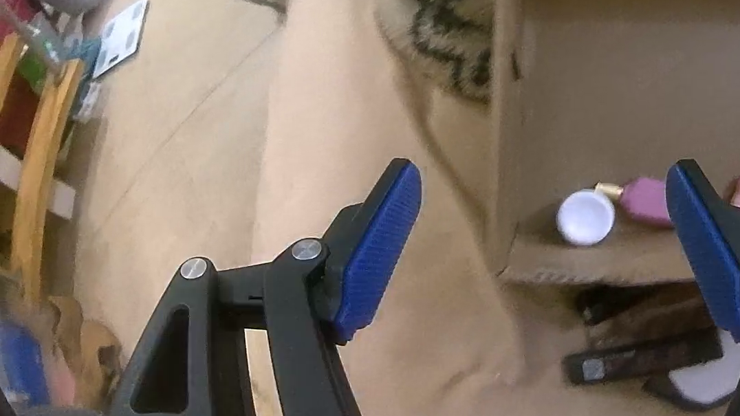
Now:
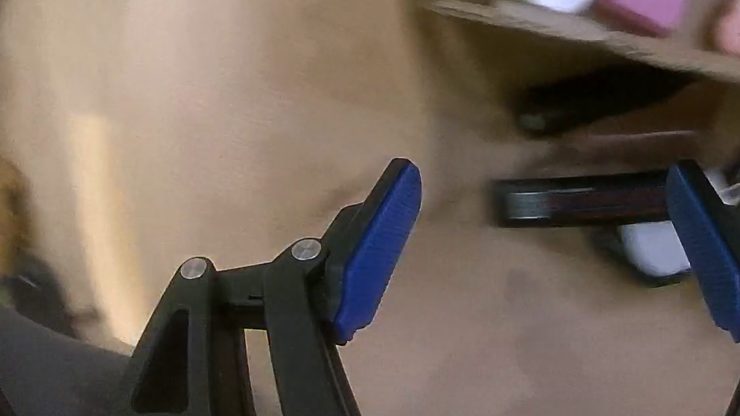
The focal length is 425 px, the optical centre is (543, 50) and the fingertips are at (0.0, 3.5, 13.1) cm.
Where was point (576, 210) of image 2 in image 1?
[633, 366]
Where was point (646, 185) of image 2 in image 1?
[682, 342]
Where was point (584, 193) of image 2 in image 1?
[636, 355]
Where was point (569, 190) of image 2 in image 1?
[625, 354]
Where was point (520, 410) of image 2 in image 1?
out of view
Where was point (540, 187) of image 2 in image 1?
[603, 354]
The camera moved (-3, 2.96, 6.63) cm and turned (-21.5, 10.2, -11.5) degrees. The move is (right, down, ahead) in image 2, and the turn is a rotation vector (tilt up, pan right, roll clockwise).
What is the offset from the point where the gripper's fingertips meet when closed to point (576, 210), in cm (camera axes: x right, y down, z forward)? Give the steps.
In image 1: (633, 366)
Lens distortion: large, but it mostly cancels out here
With the camera's turn undone = (633, 366) rotated by (21.5, -10.2, 11.5) degrees = (508, 166)
Disparity in x = 508 - 576 = -68 px
Pixels from centre = 508 - 543 = -35 px
Depth = (focal length * move right - pixels from centre * move ahead) / disparity = (425 * (-3) - (-35) * 6.63) / (-68) = (-1275 - (-232.05)) / (-68) = -1042.95 / (-68) = 15.3 cm
Right of the camera ≈ 1.3 cm
Down from the camera ≈ 6.1 cm
Offset = (right, down, depth) - fingertips = (1.3, 6.1, 15.3) - (0.0, 3.5, 13.1) = (1.3, 2.6, 2.2) cm
Between the fingers? no
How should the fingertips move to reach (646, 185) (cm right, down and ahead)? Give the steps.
In image 1: (682, 342)
Lens distortion: too large to triangulate
Depth by eye ≈ 15.3 cm
Right of the camera ≈ 3.9 cm
Down from the camera ≈ 5.2 cm
Offset = (right, down, depth) - fingertips = (3.9, 5.2, 15.3) - (0.0, 3.5, 13.1) = (3.9, 1.7, 2.2) cm
Between the fingers? no
